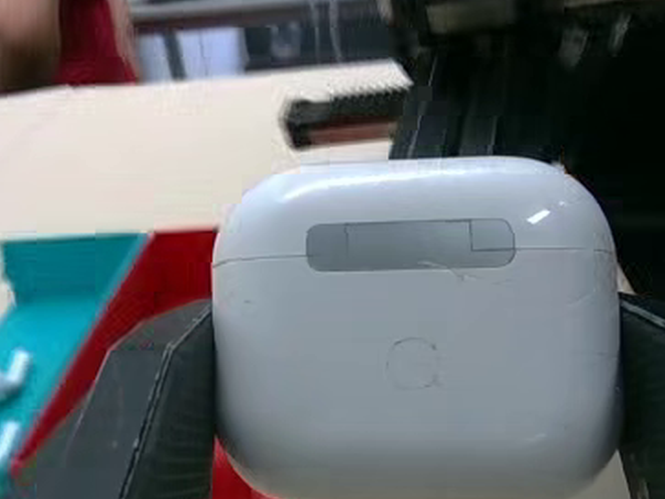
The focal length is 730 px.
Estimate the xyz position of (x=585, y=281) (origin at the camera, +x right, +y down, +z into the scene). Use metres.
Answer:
(0.030, 0.004, 0.086)

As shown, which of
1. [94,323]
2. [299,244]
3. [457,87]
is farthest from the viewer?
[94,323]

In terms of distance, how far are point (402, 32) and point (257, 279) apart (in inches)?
3.93

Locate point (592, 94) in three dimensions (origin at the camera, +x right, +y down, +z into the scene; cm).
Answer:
(6.1, -3.7, 17.1)

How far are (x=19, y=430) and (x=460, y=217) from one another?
9.66 inches

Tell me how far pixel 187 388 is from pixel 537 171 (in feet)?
0.162

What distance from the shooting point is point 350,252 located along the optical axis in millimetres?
89

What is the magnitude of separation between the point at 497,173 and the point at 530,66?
0.078m

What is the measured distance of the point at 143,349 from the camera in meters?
0.082

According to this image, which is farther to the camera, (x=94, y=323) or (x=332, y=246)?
(x=94, y=323)

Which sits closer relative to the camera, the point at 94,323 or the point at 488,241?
the point at 488,241

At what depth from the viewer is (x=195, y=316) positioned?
0.305 feet

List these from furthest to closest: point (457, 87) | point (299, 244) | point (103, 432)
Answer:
point (457, 87)
point (299, 244)
point (103, 432)

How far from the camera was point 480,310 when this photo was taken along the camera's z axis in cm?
8.7

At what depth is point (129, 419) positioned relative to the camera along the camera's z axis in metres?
0.069

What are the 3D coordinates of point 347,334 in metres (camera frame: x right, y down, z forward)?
(0.002, 0.011, 0.089)

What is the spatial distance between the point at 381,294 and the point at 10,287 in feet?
1.142

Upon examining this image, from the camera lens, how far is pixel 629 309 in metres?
0.091

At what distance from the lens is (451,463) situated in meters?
0.085

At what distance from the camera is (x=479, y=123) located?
149 millimetres

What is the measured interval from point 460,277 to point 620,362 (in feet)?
0.075

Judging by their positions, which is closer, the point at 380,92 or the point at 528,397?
the point at 528,397

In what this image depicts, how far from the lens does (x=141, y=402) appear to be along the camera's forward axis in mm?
72
